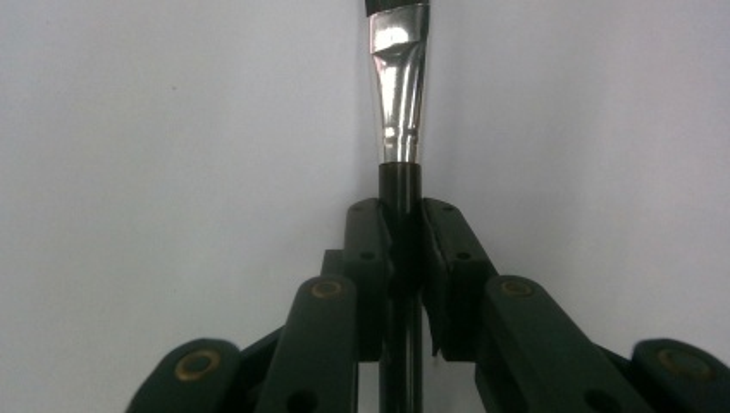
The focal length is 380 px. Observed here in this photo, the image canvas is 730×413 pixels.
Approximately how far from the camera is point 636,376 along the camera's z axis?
0.182 ft

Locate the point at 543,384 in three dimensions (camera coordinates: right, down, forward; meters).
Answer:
(0.023, 0.023, 0.048)

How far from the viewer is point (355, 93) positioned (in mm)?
112

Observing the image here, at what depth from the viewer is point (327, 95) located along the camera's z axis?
0.111 m

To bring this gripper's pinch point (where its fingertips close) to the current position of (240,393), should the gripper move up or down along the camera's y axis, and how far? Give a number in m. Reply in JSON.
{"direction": "down", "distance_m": 0.021}

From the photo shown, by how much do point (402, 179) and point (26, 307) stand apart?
4.37 inches

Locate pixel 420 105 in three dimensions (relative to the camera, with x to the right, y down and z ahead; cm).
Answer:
(1.3, -2.5, 9.1)

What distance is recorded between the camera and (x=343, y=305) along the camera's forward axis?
0.064 meters

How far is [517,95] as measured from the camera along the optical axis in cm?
11.4

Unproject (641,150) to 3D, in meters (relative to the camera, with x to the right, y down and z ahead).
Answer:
(0.085, -0.017, 0.114)

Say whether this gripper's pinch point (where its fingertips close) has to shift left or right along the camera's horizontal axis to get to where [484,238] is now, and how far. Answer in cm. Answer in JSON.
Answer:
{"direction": "right", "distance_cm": 2.6}

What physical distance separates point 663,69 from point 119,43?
0.546 feet

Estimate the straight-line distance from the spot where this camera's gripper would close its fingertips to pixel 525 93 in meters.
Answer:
0.058

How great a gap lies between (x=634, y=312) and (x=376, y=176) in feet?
0.289

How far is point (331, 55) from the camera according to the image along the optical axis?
0.367 ft

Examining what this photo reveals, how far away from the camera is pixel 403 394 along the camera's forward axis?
0.084 metres

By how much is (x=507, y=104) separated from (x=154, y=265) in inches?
4.51

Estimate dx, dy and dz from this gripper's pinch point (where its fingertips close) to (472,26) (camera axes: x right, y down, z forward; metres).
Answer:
(0.023, -0.063, 0.001)

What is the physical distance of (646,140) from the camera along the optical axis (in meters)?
0.115

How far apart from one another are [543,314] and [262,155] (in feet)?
0.273

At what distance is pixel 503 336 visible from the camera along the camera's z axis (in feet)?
0.197

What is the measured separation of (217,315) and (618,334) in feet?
0.390
